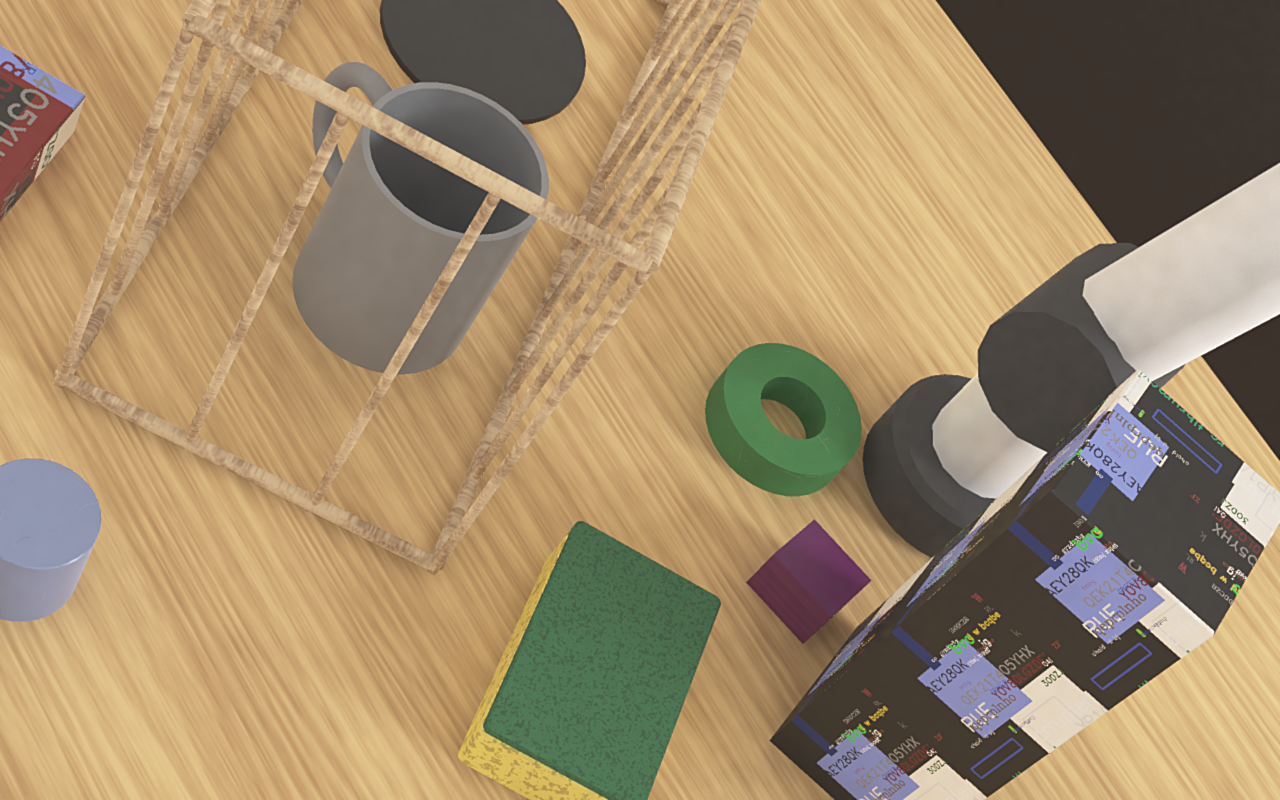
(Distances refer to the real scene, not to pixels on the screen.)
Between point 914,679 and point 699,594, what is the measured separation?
9.6 cm

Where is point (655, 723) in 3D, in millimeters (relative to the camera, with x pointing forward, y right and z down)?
(783, 6, 121)

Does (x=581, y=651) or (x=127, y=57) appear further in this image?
(x=127, y=57)

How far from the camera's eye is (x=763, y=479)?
904 mm

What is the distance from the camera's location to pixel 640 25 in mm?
1036

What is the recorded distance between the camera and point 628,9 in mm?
1038

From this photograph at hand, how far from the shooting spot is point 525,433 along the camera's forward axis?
738mm

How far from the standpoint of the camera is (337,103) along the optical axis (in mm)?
642

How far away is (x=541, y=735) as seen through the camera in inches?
29.94

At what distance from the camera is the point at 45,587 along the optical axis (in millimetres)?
720

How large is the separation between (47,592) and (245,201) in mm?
218

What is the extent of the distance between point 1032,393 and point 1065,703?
156 millimetres

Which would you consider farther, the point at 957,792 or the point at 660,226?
the point at 957,792

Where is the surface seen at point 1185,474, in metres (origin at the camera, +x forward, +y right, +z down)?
(0.715, 0.186, 0.025)

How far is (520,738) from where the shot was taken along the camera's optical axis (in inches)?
29.77

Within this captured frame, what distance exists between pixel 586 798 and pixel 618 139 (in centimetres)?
33.9

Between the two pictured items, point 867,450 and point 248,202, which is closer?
point 248,202
